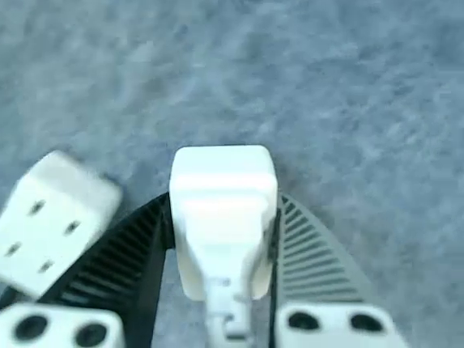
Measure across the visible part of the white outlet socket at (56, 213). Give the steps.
Physical size ≈ 5.1 cm
Edge pixels: (12, 286), (85, 168)
Size in pixels = √((85 - 12)² + (286 - 168)²) = 139 px
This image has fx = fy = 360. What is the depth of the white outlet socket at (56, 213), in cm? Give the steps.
Depth = focal length · physical size / size in pixels = 360 · 5.1 / 139 = 13.2 cm
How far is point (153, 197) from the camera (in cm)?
13.4
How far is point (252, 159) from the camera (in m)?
0.115
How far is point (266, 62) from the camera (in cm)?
11.5
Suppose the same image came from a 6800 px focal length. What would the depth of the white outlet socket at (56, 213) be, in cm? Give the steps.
Depth = focal length · physical size / size in pixels = 6800 · 5.1 / 139 = 249.5 cm
